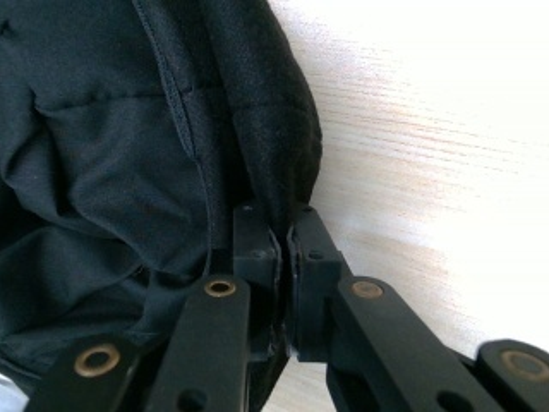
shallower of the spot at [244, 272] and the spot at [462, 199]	the spot at [244, 272]
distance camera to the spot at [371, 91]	13.6 centimetres
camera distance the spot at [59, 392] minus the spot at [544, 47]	-7.2 centimetres
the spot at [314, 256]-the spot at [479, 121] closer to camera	the spot at [314, 256]
